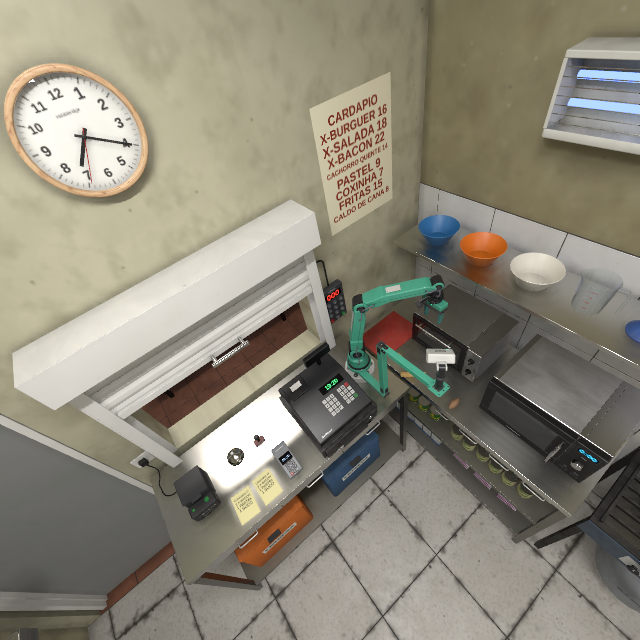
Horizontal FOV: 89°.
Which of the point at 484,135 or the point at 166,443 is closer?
the point at 484,135

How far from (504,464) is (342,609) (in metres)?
1.324

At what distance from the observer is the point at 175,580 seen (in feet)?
7.273

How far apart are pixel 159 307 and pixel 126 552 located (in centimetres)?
199.6

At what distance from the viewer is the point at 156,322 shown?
3.603ft

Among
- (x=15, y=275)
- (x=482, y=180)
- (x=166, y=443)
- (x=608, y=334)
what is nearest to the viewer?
(x=15, y=275)

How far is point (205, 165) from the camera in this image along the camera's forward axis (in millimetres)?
1092

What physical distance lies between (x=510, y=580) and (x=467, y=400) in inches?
45.31

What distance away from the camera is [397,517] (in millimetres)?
2223

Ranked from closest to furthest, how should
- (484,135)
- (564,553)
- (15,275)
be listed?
(15,275) < (484,135) < (564,553)

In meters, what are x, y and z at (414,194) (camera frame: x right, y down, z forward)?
(0.533, -0.708, 1.842)

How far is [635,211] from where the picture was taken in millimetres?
1134

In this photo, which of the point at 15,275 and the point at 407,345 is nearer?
the point at 15,275

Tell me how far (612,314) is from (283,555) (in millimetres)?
2198

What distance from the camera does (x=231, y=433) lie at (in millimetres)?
1800

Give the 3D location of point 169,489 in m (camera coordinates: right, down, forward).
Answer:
(-0.765, 0.862, 1.661)

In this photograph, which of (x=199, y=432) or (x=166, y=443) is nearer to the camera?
(x=166, y=443)

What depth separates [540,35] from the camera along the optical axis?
1.071m

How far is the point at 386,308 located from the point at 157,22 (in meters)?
1.861

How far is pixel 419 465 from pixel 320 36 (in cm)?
252.3

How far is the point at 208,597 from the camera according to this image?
6.966 ft

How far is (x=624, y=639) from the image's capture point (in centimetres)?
169.4

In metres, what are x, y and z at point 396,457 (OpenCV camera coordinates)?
(0.580, 1.042, 2.475)
